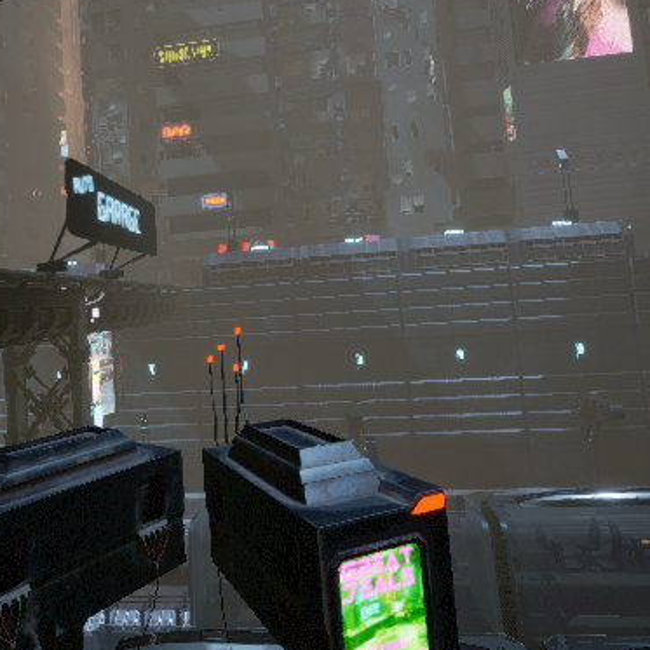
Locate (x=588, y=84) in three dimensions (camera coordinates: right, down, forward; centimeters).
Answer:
(1916, -1812, 4333)

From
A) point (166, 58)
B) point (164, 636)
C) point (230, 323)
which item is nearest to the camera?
point (164, 636)

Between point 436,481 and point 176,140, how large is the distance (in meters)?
30.0

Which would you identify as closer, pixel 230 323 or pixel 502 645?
pixel 502 645

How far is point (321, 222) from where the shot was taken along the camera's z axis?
148 feet

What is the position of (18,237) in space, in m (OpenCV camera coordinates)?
(-29.56, -8.36, 49.14)

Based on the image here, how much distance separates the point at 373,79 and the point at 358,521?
45.7 m

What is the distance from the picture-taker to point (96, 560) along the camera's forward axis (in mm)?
5366

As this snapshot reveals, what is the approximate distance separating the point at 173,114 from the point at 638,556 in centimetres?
3930

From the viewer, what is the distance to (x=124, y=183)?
43137mm

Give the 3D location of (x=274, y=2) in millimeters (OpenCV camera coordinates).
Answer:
(-4045, -26192, 42347)

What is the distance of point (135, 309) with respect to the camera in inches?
982

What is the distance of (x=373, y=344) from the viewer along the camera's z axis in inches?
1305

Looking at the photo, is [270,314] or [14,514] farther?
[270,314]

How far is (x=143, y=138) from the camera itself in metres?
44.4

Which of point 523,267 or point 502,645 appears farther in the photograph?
point 523,267

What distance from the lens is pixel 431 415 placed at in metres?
33.2

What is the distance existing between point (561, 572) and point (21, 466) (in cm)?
1597

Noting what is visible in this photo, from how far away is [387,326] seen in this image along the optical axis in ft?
108

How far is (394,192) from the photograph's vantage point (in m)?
45.0

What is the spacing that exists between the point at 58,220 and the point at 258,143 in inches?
1145

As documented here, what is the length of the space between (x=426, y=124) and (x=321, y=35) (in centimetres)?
1093

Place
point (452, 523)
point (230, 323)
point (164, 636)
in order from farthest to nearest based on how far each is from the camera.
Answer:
point (230, 323), point (452, 523), point (164, 636)
